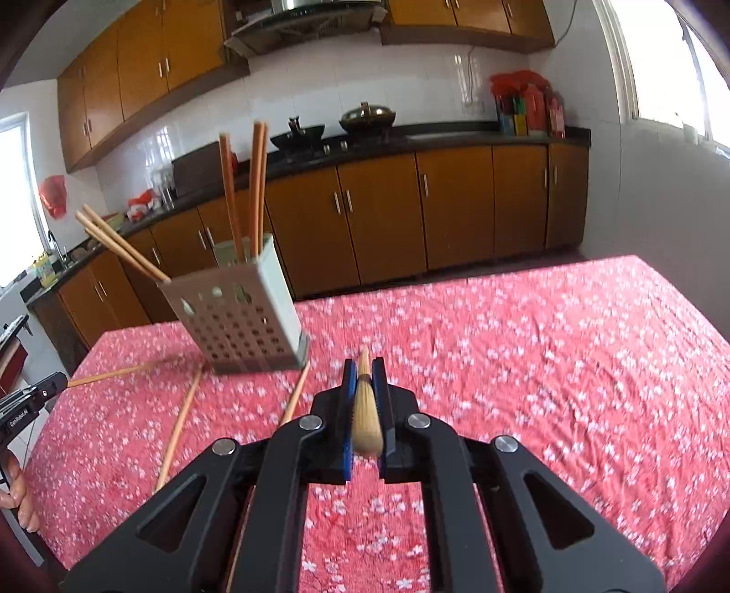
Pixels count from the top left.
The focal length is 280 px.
From the viewpoint of this photo, the spot at (383, 387) is 3.8 in away.
The straight-line distance between the spot at (165, 163) and the spot at (247, 434) is 83.5 in.
The distance between the lens and the spot at (556, 326) is 11.2 in.
The range from the camera to the spot at (555, 99) is 41.7 in.
